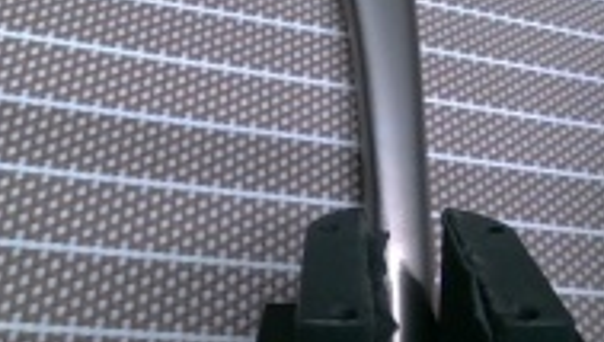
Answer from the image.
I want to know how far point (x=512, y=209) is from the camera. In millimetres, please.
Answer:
around 129 millimetres
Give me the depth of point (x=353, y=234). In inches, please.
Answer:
around 3.5 inches
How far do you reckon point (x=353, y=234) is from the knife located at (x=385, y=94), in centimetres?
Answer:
around 3.8 centimetres
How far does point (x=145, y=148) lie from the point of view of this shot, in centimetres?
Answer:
around 11.8 centimetres
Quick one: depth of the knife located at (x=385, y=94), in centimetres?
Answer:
around 11.9 centimetres
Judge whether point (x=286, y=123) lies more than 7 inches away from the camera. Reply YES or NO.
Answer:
NO
